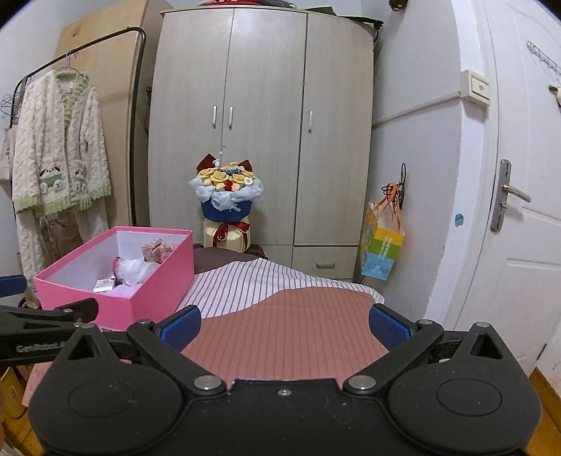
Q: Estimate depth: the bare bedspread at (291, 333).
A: 0.416 meters
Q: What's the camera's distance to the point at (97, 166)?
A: 0.977 meters
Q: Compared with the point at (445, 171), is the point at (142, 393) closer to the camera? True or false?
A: true
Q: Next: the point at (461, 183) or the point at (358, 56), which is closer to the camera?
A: the point at (461, 183)
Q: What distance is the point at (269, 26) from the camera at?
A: 0.890 meters
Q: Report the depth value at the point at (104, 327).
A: 0.281 meters
